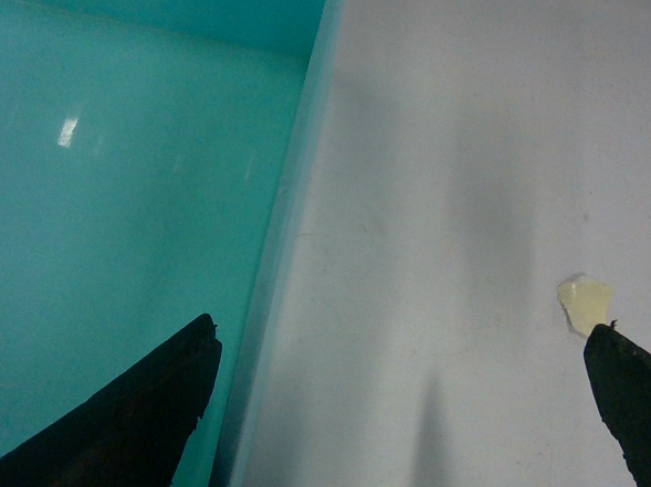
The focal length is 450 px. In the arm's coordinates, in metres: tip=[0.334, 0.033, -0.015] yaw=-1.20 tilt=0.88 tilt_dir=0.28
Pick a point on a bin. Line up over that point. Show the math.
Bin: at (133, 178)
Going straight down, the gripper lands at: (365, 357)
Offset right in the picture ≈ -0.102 m
Offset up in the picture ≈ 0.073 m
Picture right, in the arm's axes = (cos(yaw), sin(yaw)) = (cos(-1.20), sin(-1.20)) = (0.362, -0.932)
Picture up, in the arm's axes = (-sin(yaw), cos(yaw)) = (0.932, 0.362)
Move = offset right × picture right + offset up × picture up = -0.102 × (0.362, -0.932) + 0.073 × (0.932, 0.362) = (0.031, 0.121) m
Goal = tip + move = (0.334, 0.033) + (0.031, 0.121) = (0.365, 0.154) m
Length of the move = √(0.031² + 0.121²) = 0.125 m
Lined up before the move (within 0.02 m)? 0.125 ≥ 0.02, so no
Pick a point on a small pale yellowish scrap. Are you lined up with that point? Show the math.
Small pale yellowish scrap: at (584, 302)
Going straight down, the gripper lands at: (365, 357)
Offset right in the picture ≈ 0.096 m
Offset up in the picture ≈ 0.025 m
Picture right, in the arm's axes = (cos(yaw), sin(yaw)) = (cos(-1.20), sin(-1.20)) = (0.362, -0.932)
Picture up, in the arm's axes = (-sin(yaw), cos(yaw)) = (0.932, 0.362)
Move = offset right × picture right + offset up × picture up = 0.096 × (0.362, -0.932) + 0.025 × (0.932, 0.362) = (0.058, -0.080) m
Goal = tip + move = (0.334, 0.033) + (0.058, -0.080) = (0.392, -0.047) m
Length of the move = √(0.058² + (-0.080)²) = 0.099 m
Lined up (within 0.02 m)? 0.099 ≥ 0.02, so no
